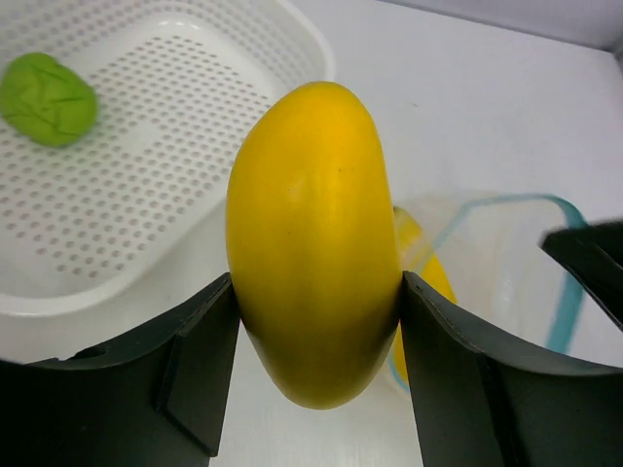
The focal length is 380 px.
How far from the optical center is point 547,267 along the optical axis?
1.496 feet

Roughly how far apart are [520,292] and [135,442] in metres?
0.45

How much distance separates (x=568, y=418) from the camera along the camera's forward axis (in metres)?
0.05

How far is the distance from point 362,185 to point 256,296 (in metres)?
0.05

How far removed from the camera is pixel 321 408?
0.14 m

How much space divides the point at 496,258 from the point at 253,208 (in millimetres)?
402

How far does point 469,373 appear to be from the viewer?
76mm

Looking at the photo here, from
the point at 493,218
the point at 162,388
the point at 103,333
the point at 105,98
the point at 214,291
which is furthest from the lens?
the point at 493,218

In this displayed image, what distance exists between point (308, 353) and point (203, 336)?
0.03 metres

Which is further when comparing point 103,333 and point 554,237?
point 103,333

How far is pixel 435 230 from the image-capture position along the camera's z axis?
42.8 centimetres

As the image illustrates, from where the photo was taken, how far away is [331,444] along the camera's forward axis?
32.0 cm

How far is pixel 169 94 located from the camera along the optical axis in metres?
0.39

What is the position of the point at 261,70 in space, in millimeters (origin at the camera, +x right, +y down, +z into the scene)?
(-62, -184, 427)

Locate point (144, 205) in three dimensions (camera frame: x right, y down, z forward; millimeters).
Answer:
(-156, -26, 344)

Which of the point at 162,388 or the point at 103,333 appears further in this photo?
the point at 103,333

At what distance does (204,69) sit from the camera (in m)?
0.41

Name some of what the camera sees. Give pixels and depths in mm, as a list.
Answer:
- yellow-orange oval fruit [314, 233]: 104 mm
- white perforated basket [176, 166]: 366 mm
